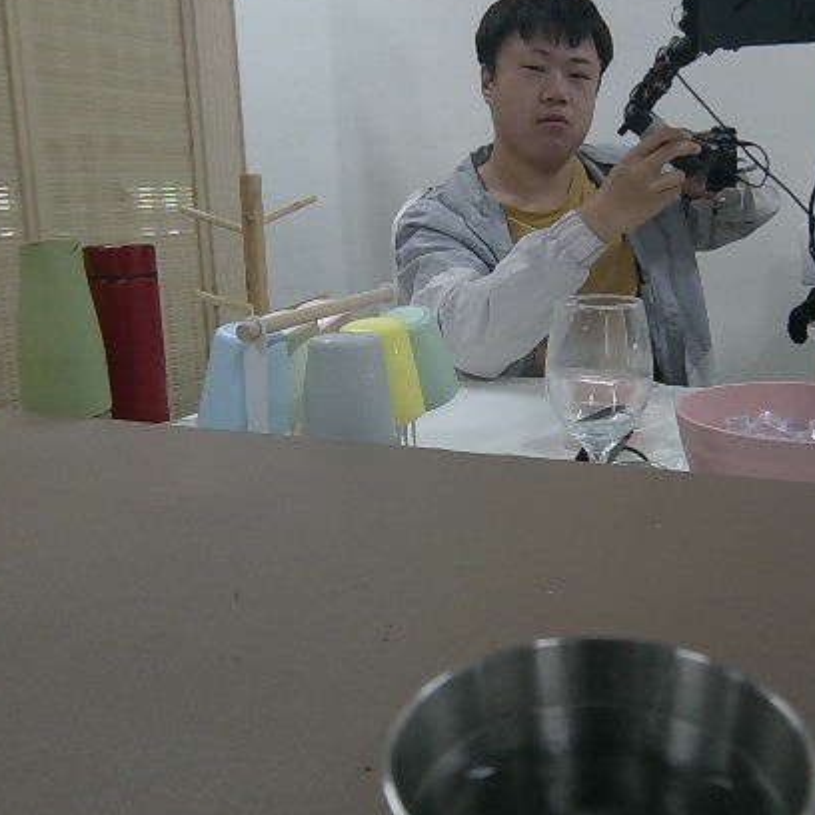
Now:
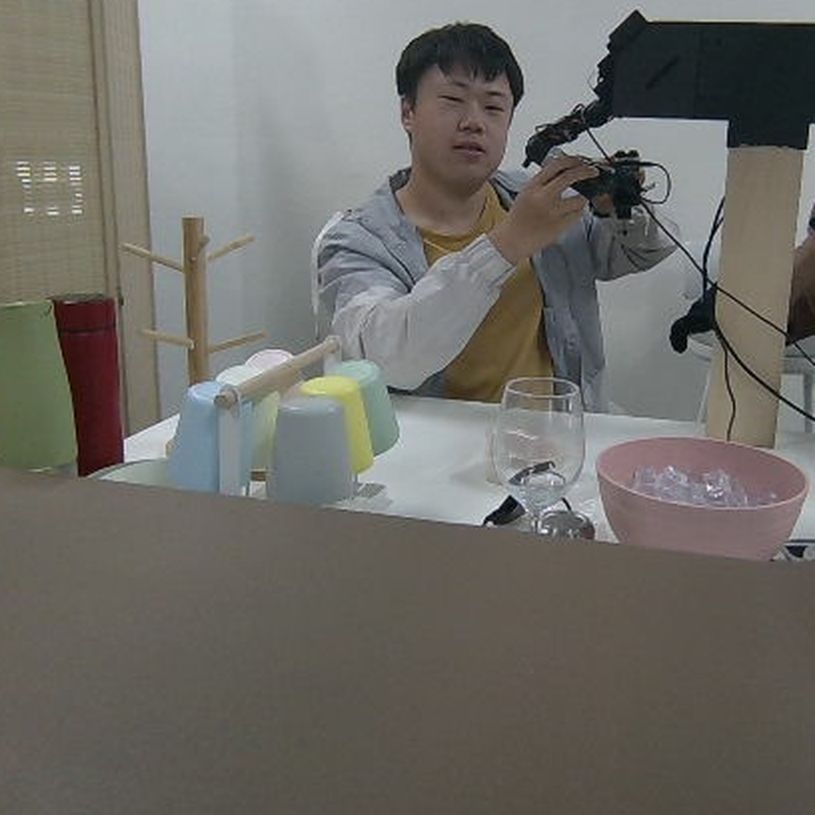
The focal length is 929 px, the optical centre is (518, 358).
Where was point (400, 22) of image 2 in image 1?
hidden
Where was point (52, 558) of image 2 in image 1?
[34, 484]
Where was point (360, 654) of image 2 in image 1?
[343, 573]
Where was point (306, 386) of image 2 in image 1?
[346, 326]
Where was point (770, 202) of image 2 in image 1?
out of view
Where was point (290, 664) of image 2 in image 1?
[255, 582]
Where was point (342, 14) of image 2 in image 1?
[437, 16]
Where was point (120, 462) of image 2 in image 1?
[165, 421]
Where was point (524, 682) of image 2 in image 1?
[539, 604]
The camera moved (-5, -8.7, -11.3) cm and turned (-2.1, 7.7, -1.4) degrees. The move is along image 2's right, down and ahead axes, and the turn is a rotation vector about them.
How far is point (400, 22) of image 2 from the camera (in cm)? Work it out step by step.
Match in image 1: hidden, so can't triangulate
Depth ≈ 250.4 cm
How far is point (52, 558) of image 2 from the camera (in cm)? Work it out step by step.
Match in image 1: (34, 484)
Lens distortion: small
Without the rotation = (34, 484) rotated by (2.1, -7.7, 1.4) degrees = (-138, 444)
Parallax in x = -138 - 52 = -190 px
Pixels from centre = -138 - 518 = -656 px
Depth = (focal length · move right - pixels from centre · move ahead) / parallax = (929 · (-5) - (-656) · (-11.3)) / (-190) = (-4645 - 7412.8) / (-190) = -12057.8 / (-190) = 63.5 cm
